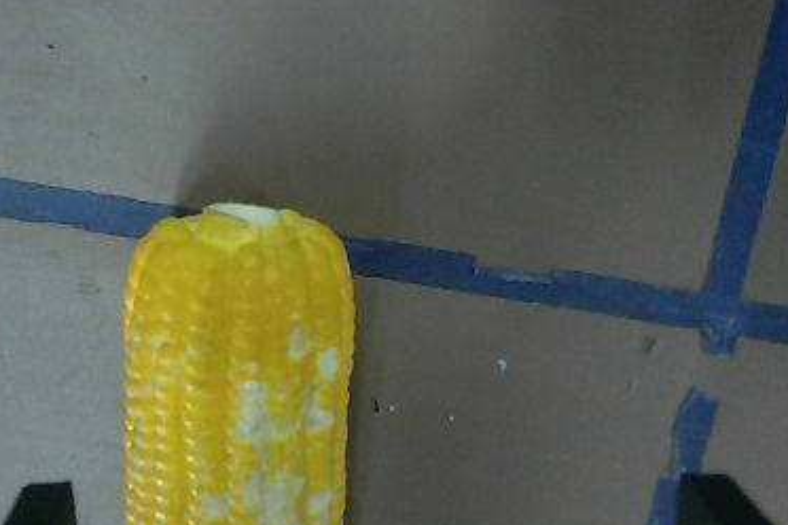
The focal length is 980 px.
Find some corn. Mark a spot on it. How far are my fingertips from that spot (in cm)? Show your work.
Where the fingertips would meet: at (367, 502), depth ≈ 16.0 cm
Corn: at (240, 288), depth ≈ 19.7 cm
Ahead = object depth − fingertip depth = 19.7 − 16.0 = 3.7 cm
Right of the fingertips ≈ -2.3 cm
Down from the fingertips ≈ -3.0 cm
Straight-line distance = √(ahead² + right² + down²) = √(3.7² + (-2.3)² + (-3.0)²) = 5.3 cm
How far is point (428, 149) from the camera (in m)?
0.238
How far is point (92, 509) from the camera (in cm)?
26.0
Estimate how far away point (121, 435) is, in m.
0.255
